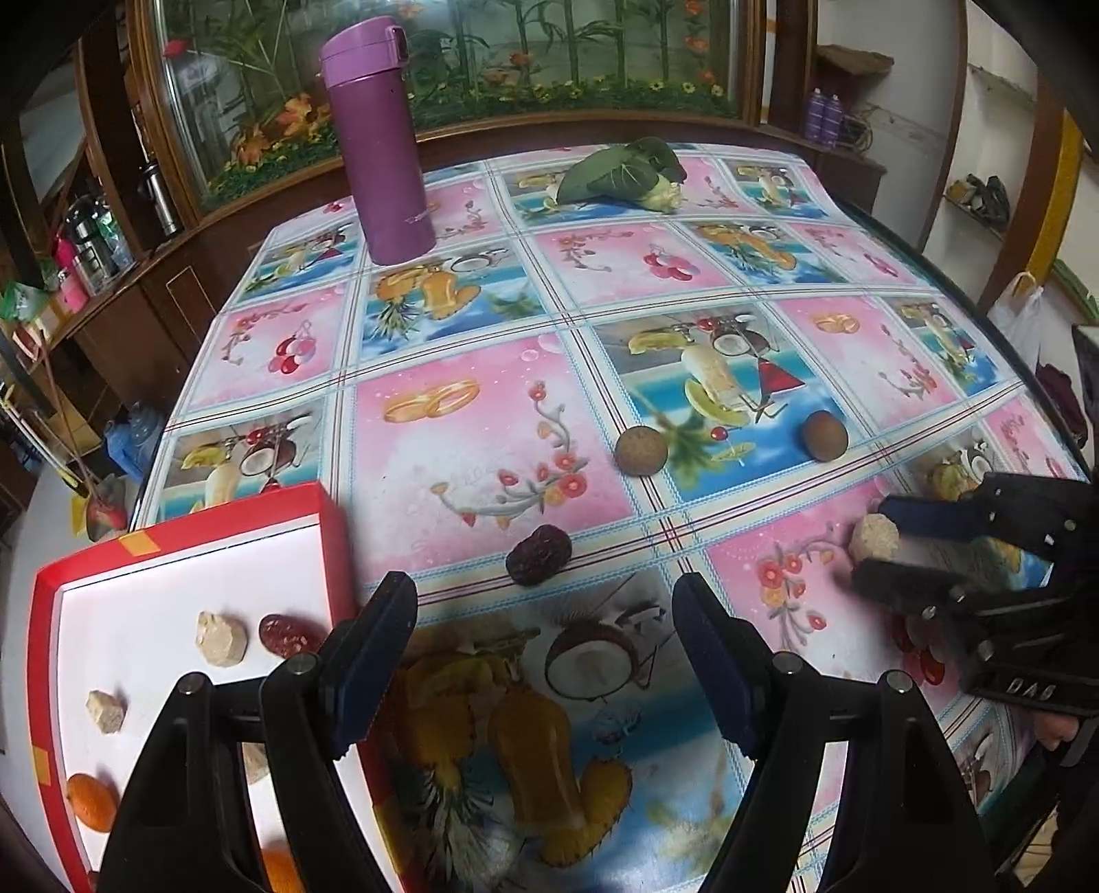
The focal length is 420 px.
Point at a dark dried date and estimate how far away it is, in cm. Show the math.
Position in the image: (543, 553)
Edge pixels: (512, 578), (567, 534)
Size in the image = √((567 - 512)² + (578 - 534)²) = 70 px
Real size ≈ 2.6 cm
Depth = focal length · real size / size in the image = 420 · 2.6 / 70 = 15.6 cm
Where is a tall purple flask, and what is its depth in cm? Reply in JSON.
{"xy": [376, 141], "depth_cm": 23.5}
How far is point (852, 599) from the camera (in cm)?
14.2
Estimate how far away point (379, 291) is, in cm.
29.8
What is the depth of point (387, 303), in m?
0.286
